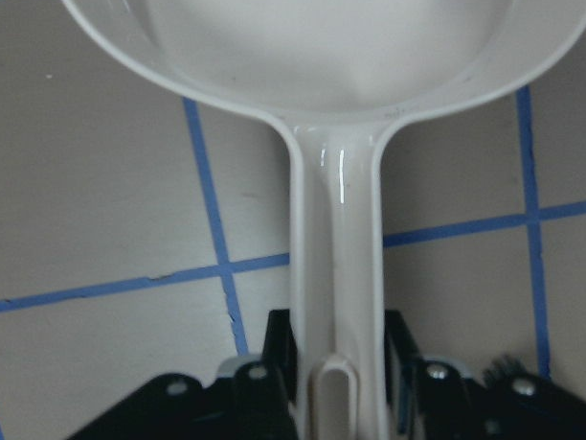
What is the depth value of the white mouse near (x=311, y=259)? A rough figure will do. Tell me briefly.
I don't see a white mouse.

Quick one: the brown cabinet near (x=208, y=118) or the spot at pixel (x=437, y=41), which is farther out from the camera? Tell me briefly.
The camera can't see the brown cabinet from here.

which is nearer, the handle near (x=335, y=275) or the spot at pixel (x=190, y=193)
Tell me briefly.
The handle near (x=335, y=275) is the nearer one.

